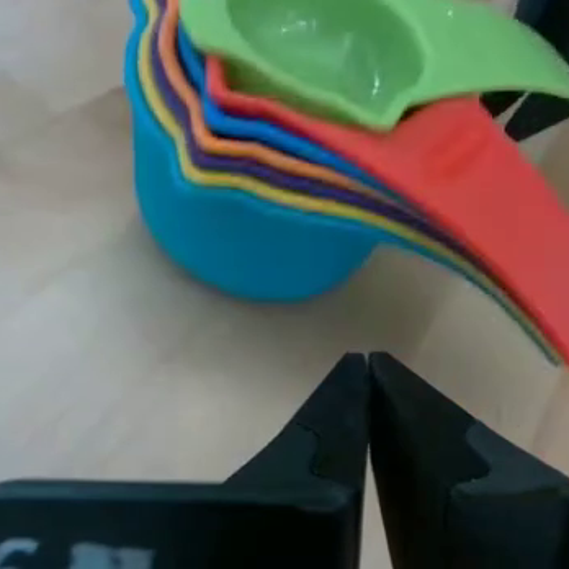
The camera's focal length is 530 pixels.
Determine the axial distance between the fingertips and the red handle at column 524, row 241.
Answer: 19 mm
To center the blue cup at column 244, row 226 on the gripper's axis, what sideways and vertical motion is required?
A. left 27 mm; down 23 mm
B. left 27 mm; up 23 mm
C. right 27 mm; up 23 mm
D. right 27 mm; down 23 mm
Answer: B. left 27 mm; up 23 mm
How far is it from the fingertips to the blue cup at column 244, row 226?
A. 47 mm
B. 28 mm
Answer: A. 47 mm
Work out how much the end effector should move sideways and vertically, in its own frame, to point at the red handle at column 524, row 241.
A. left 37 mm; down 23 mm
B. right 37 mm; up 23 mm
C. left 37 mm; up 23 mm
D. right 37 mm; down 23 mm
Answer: B. right 37 mm; up 23 mm
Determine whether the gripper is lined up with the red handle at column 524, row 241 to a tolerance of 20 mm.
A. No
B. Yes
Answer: A. No
